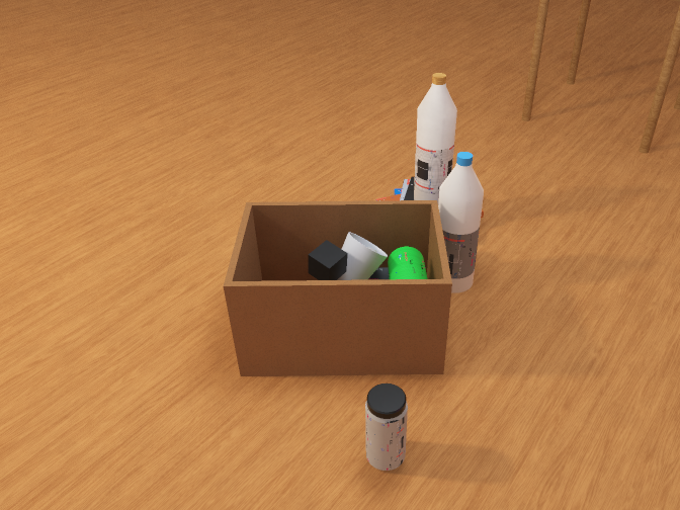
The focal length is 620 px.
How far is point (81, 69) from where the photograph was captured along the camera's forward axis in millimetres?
2484

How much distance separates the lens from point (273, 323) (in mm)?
1092

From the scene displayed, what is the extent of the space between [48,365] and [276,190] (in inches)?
28.84

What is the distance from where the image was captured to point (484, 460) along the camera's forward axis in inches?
39.72

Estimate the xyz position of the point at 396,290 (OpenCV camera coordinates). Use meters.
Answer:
(0.094, 0.060, 1.041)

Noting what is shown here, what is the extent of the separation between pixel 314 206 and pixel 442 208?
256 mm

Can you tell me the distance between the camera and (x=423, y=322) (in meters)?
1.082

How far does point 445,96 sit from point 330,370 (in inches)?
25.06

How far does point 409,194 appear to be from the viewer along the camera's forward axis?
1.539 meters

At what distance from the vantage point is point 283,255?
4.310ft

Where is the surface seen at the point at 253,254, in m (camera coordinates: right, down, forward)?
(-0.172, -0.001, 1.254)

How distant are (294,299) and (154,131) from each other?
119.5cm

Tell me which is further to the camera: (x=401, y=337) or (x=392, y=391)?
(x=401, y=337)

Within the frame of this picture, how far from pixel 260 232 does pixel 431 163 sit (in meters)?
0.426

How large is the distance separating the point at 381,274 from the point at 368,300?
198 millimetres

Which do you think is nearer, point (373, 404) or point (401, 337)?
point (373, 404)

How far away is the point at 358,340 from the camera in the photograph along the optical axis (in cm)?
111.3

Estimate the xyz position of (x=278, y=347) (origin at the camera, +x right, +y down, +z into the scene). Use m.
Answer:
(-0.110, 0.166, 1.128)

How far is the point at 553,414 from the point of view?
107.7cm

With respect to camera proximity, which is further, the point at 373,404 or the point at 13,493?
the point at 13,493

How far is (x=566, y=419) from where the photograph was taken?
1.067 metres
